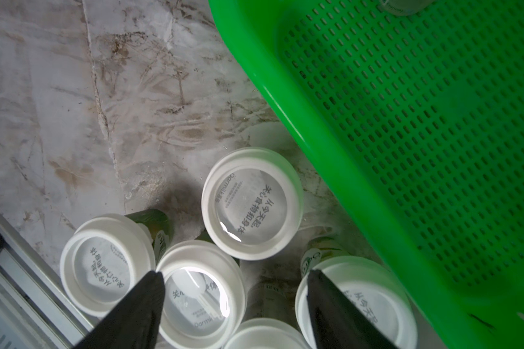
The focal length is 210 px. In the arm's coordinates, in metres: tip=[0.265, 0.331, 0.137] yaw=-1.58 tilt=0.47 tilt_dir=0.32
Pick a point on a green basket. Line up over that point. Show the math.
Green basket: pixel (403, 100)
Where the gripper would land: (247, 242)
Gap right in the picture ≈ 0.131 m
Gap up in the picture ≈ 0.102 m
Picture right, in the arm's axes = (cos(yaw), sin(yaw)) = (cos(-1.58), sin(-1.58)) = (-0.009, -1.000)
Picture up, in the arm's axes = (-sin(yaw), cos(yaw)) = (1.000, -0.009)
Move = gap right * picture right + gap up * picture up = 0.131 * (-0.009, -1.000) + 0.102 * (1.000, -0.009) = (0.101, -0.132) m
Target = tip + move = (0.265, 0.331) + (0.101, -0.132) = (0.366, 0.199) m
Distance to move = sqrt(0.101^2 + (-0.132)^2) = 0.166 m
Lined up to begin with (within 0.02 m)? 0.166 >= 0.02, so no
